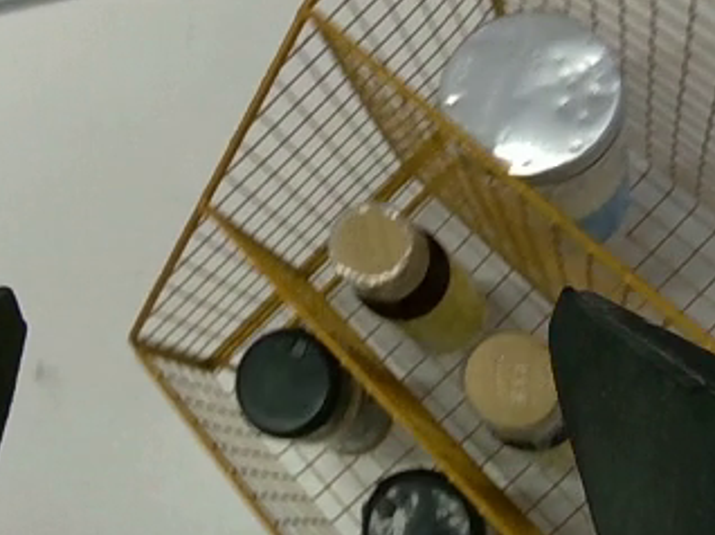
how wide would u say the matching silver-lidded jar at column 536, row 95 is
6.7 centimetres.
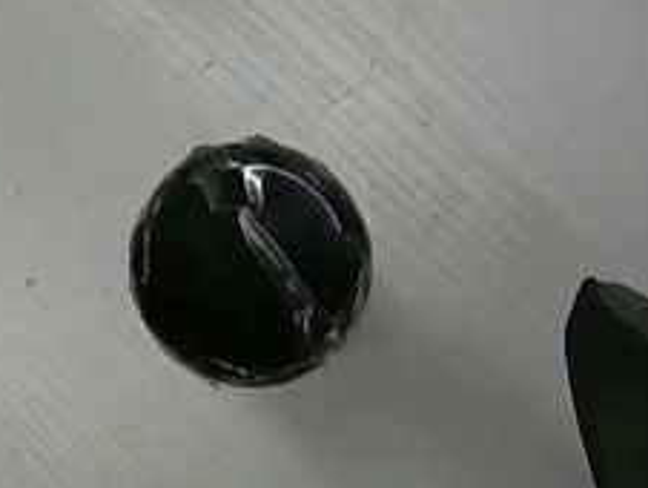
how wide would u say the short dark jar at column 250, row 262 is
4.0 centimetres.
